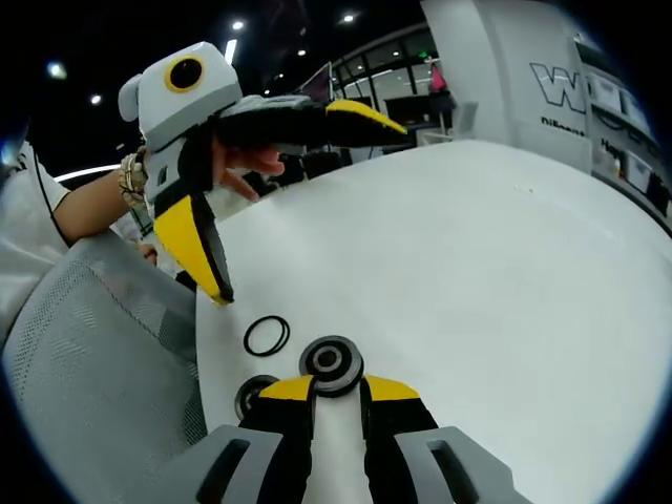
* **the point at <399, 88> camera range (centimetres):** 254.0
* **the point at <484, 195> distance to camera (centimetres):** 31.2
* **depth diff the point at <248, 218> - the point at <417, 250> (centimetres):** 20.8
